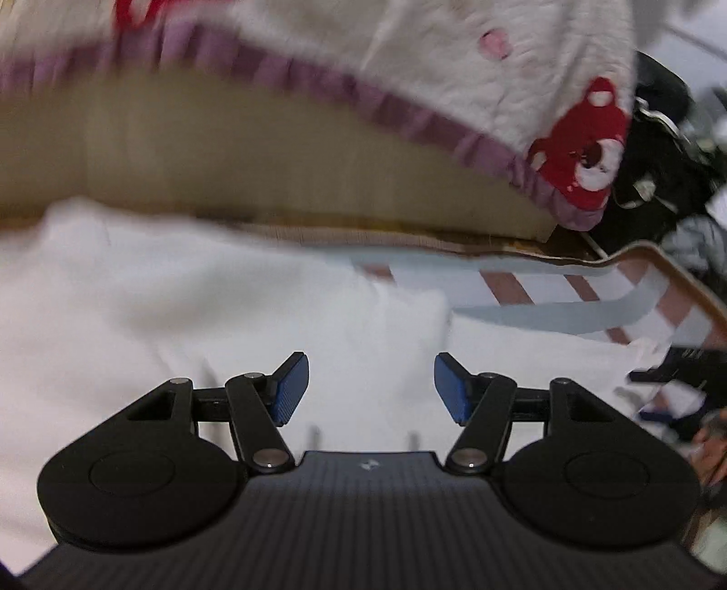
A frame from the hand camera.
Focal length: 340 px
(1) Please report the distance between the lens and point x=481, y=256.
1: 48 cm
2: 85 cm
3: 152 cm
4: 27 cm
Solution: 1
(2) How far does point x=140, y=299 sit from point x=514, y=361?
1: 36 cm
2: 18 cm
3: 72 cm
Solution: 1
(3) Based on this photo, what's the distance between point x=327, y=381 and point x=481, y=256?
1: 130 cm
2: 82 cm
3: 51 cm
4: 32 cm
Solution: 4
(4) does point x=366, y=65 sit further than 10 cm away from the lens
1: No
2: Yes
Solution: 2
(5) I'd like the distance from the camera to point x=140, y=299.
1: 33 cm
2: 10 cm
3: 23 cm
4: 15 cm
Solution: 3
